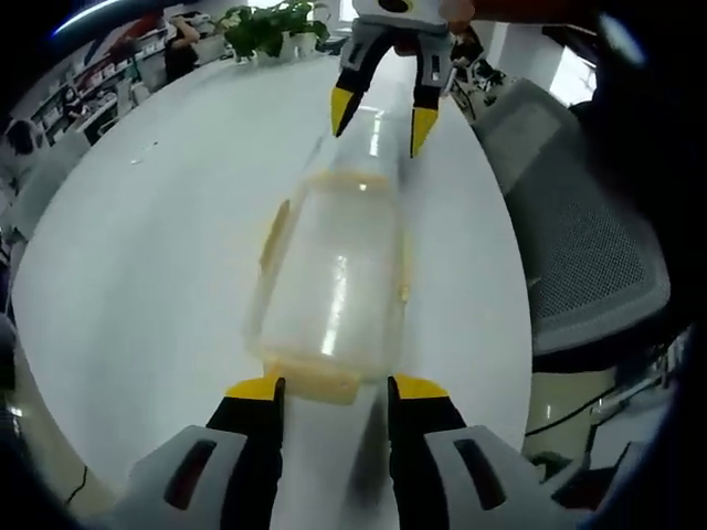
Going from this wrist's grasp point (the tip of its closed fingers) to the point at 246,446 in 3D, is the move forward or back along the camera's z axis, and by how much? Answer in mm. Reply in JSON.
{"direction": "back", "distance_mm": 74}

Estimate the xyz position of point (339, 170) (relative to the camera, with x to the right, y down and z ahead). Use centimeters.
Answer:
(-0.7, -10.7, 24.4)

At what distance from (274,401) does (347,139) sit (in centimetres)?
30.0

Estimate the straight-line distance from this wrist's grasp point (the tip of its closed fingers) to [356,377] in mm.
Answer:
34

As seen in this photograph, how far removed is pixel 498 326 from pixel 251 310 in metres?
0.204

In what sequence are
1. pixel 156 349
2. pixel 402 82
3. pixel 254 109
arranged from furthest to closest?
pixel 402 82, pixel 254 109, pixel 156 349

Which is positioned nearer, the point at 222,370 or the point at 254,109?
the point at 222,370

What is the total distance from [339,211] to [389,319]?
10.9 cm

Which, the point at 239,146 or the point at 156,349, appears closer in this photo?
the point at 156,349

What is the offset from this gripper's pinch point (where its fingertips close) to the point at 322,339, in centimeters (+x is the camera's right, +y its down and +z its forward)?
(-1.4, 0.0, 3.4)

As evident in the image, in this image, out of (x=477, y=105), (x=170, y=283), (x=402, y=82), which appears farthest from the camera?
(x=477, y=105)

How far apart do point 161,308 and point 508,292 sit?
31.9 centimetres

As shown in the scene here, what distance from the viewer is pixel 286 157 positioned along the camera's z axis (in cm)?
25.3

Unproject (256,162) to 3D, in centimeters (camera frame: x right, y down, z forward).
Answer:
(-10.7, -12.6, 24.8)

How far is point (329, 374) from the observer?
0.480 feet

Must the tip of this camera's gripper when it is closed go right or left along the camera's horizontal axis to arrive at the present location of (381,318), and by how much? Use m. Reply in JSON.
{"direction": "right", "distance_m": 0.029}

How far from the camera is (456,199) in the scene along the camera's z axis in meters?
0.236

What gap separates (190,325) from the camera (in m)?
0.154

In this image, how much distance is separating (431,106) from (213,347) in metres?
0.262

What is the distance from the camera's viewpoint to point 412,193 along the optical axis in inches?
9.17

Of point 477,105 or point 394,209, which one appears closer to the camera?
point 394,209

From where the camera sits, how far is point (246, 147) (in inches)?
10.46

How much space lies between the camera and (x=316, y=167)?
0.803 feet

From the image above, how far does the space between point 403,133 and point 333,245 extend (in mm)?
232

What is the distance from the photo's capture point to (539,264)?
0.199 m

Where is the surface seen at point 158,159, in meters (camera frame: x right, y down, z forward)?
(-0.312, -0.180, 0.265)

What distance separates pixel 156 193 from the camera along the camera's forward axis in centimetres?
22.4
